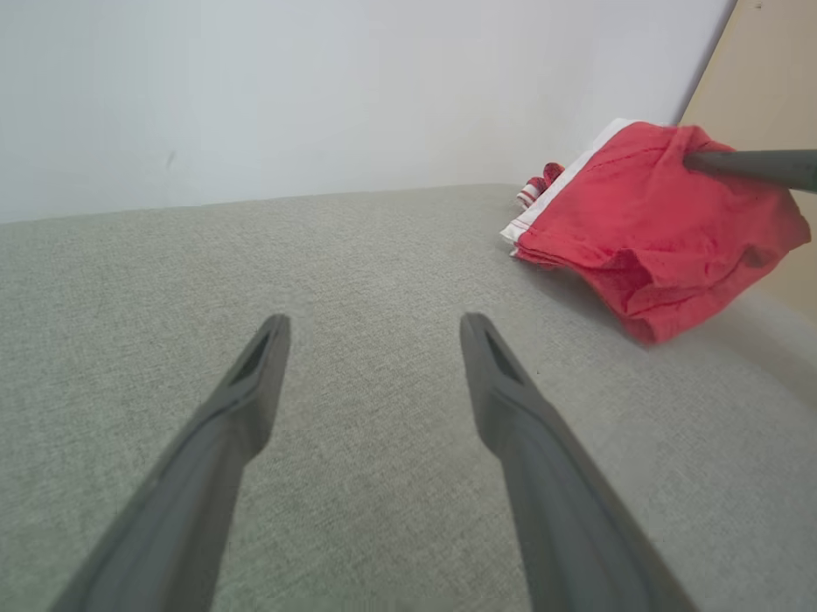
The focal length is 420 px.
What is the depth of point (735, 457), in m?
0.209
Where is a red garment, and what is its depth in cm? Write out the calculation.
Pixel: (673, 234)
Opposite edges: (581, 170), (743, 290)
Size in the image = sqrt((743 - 581)^2 + (290 - 170)^2) = 202 px
Physical size: about 13.7 cm
Distance = focal length * physical size / size in the image = 420 * 13.7 / 202 = 28.5 cm
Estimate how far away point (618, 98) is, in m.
0.882
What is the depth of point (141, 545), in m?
0.053
